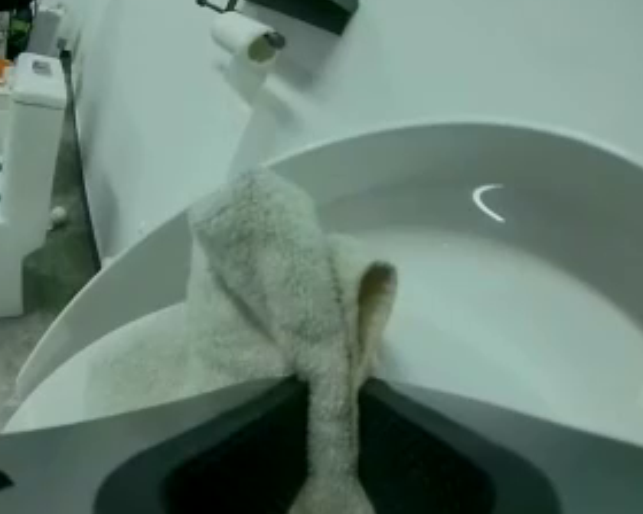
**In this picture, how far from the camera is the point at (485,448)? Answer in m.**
It's roughly 0.066 meters from the lens.

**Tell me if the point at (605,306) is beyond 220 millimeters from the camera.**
Nope.

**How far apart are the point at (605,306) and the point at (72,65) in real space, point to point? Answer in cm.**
Around 345.2 centimeters.

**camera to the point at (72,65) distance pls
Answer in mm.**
About 2261 millimeters from the camera.

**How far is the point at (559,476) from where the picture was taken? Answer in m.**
Approximately 0.053 meters.

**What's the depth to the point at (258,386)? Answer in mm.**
The point at (258,386) sits about 102 millimeters away.

